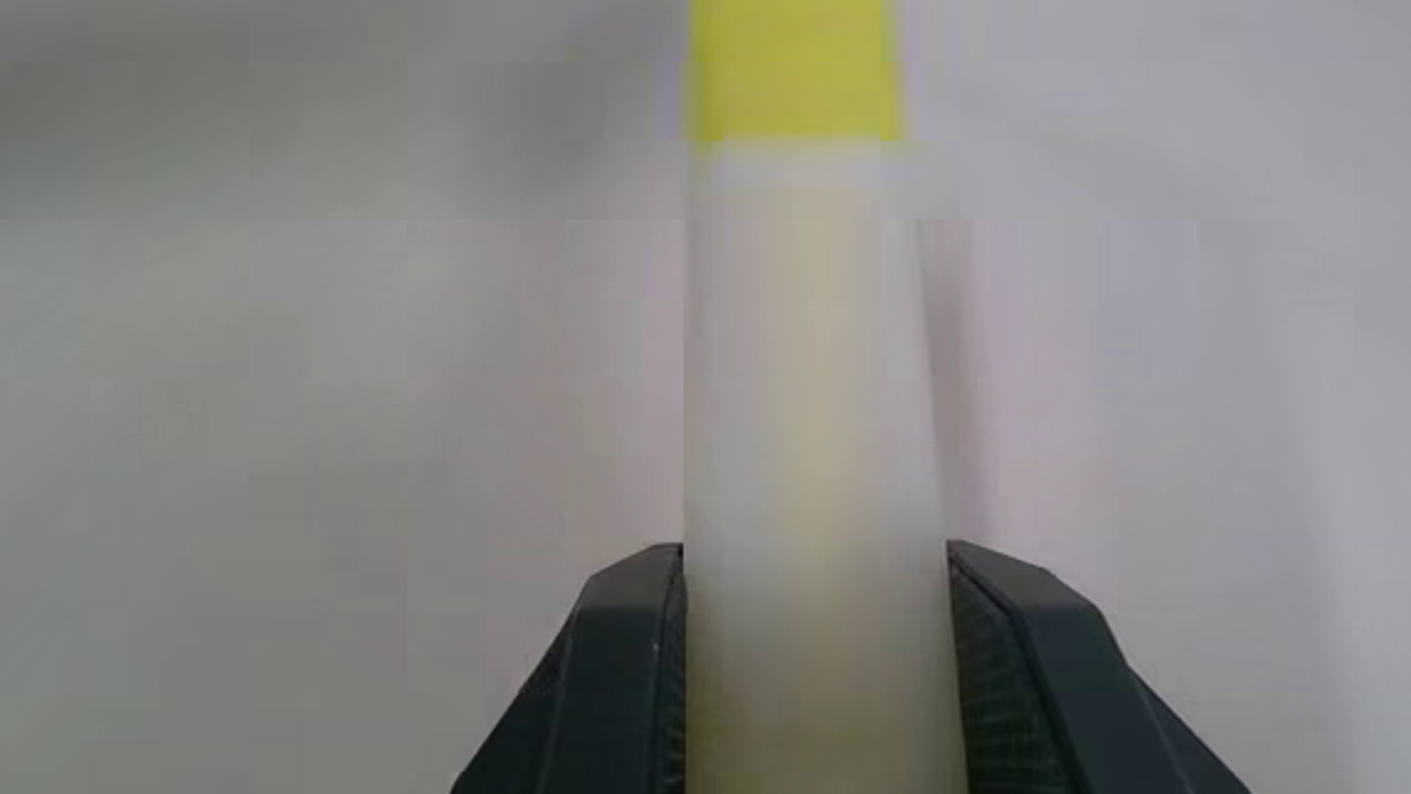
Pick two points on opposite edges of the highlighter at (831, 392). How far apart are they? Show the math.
Actual size ≈ 2.3 cm
Edge pixels: (686, 396), (928, 391)
Size in pixels = √((928 - 686)² + (396 - 391)²) = 242 px
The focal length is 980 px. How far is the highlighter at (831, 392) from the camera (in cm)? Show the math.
Distance from the camera = focal length · actual size / size in pixels = 980 · 2.3 / 242 = 9.3 cm
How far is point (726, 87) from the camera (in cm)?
10.6
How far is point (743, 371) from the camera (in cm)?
9.3
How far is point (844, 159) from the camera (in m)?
0.10
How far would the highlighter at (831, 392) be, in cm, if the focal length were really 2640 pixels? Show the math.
Distance from the camera = focal length · actual size / size in pixels = 2640 · 2.3 / 242 = 25.1 cm
